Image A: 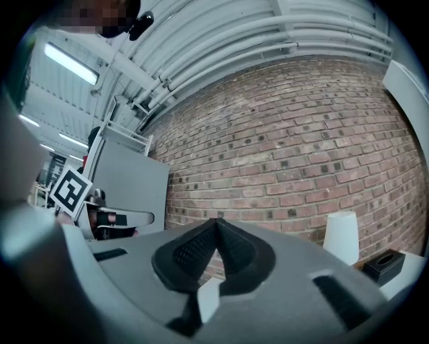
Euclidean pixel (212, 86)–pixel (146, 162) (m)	1.094
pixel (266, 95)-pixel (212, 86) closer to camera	pixel (266, 95)
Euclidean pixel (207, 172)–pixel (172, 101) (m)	1.529
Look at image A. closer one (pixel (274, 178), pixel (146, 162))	pixel (274, 178)
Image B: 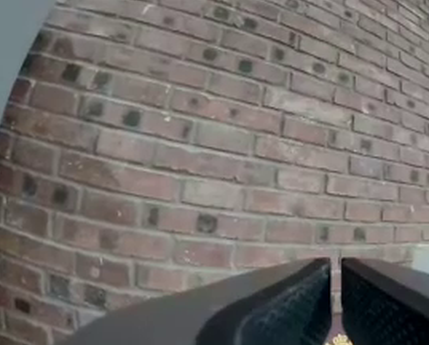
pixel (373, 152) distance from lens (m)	0.534
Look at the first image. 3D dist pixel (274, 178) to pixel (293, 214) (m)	0.191
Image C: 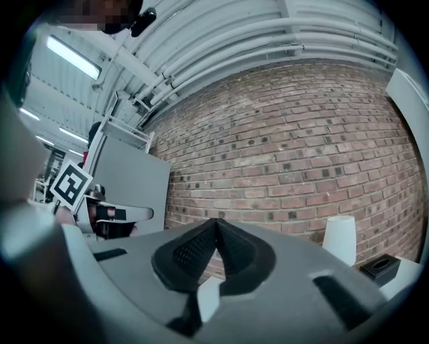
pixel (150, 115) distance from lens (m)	1.688
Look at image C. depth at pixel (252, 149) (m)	0.567
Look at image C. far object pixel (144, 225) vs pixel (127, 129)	pixel (127, 129)
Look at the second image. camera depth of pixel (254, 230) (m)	0.510
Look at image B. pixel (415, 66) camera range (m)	0.562
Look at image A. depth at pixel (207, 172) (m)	0.668
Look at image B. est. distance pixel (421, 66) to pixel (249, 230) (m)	0.797
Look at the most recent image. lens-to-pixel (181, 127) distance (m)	1.012
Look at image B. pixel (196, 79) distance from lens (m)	0.524
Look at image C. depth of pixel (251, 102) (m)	0.672
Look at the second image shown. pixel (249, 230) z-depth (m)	0.509
